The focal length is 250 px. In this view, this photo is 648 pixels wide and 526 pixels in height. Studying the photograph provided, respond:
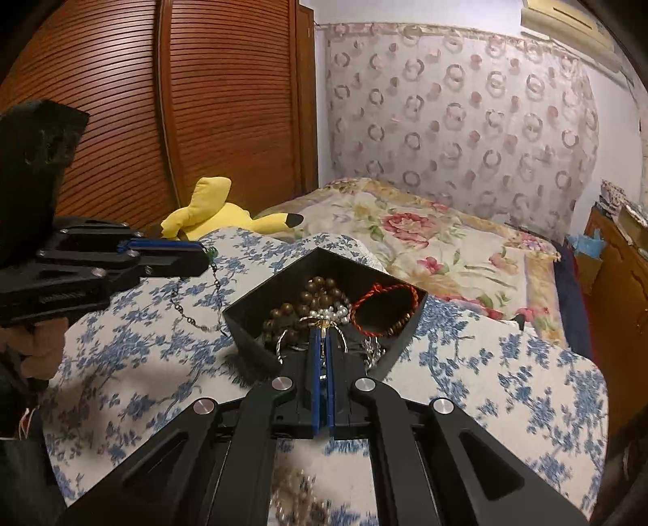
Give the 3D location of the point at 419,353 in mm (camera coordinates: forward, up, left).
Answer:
(219, -77, -93)

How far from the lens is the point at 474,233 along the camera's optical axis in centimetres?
99.3

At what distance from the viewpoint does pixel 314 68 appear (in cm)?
162.3

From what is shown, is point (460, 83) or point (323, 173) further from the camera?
point (323, 173)

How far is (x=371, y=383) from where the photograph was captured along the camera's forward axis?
0.257 ft

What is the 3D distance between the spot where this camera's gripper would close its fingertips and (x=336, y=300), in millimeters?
132

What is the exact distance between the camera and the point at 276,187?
1214mm

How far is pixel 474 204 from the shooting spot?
166.4 centimetres

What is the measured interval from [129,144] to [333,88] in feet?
6.090

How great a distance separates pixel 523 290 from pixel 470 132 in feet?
4.521

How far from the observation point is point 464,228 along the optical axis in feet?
3.382

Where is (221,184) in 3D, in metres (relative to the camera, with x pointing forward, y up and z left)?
(0.637, 0.253, 0.289)

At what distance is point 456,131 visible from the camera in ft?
4.762

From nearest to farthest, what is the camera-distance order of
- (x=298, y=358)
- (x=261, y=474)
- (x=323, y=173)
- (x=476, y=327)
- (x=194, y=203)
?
1. (x=261, y=474)
2. (x=298, y=358)
3. (x=476, y=327)
4. (x=194, y=203)
5. (x=323, y=173)

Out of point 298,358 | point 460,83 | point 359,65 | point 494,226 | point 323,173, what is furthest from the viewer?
point 323,173

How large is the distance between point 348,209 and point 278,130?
537 mm

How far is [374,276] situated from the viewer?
0.235m

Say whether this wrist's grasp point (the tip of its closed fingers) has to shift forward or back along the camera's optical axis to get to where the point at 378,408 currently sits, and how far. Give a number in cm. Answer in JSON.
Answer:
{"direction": "back", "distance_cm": 6.3}

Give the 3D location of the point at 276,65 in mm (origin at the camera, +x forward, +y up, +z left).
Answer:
(871, 994, 224)

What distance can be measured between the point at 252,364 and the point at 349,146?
7.230 ft

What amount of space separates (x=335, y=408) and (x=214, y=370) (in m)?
0.184

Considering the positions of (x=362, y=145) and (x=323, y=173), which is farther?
(x=323, y=173)

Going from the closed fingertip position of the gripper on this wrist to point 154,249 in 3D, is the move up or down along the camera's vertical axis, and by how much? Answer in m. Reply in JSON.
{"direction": "up", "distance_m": 0.050}

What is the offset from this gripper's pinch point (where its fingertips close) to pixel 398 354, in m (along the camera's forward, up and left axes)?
(0.074, -0.035, -0.065)

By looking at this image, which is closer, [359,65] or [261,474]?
[261,474]

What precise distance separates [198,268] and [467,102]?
202.8cm

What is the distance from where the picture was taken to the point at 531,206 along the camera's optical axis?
134.9 cm
